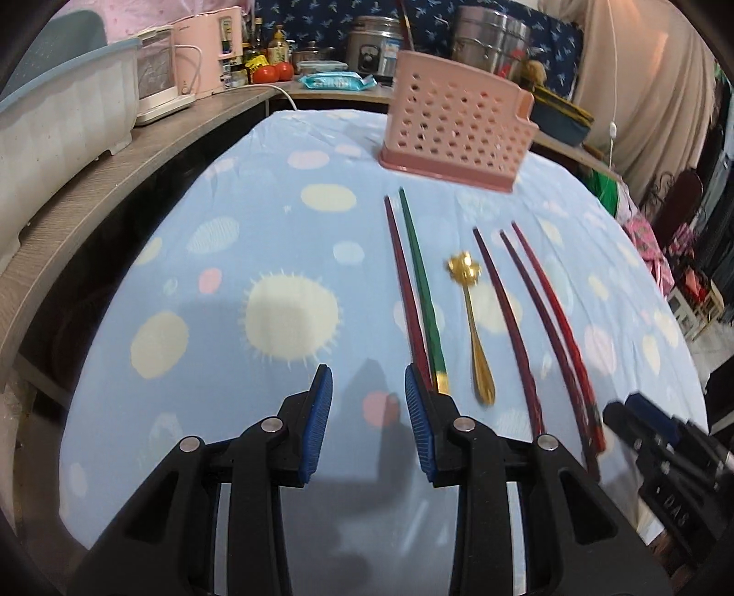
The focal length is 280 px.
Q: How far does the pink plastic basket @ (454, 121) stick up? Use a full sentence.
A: As it sits, the pink plastic basket @ (454, 121) is 0.136 m tall.
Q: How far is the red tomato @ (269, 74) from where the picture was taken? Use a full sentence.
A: Looking through the camera, the red tomato @ (269, 74) is about 0.616 m away.
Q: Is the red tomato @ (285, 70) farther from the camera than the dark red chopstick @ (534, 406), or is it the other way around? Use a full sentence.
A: Of the red tomato @ (285, 70) and the dark red chopstick @ (534, 406), the more distant from the viewpoint is the red tomato.
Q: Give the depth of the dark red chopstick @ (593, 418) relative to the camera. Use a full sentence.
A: The camera depth at the dark red chopstick @ (593, 418) is 0.140 m.
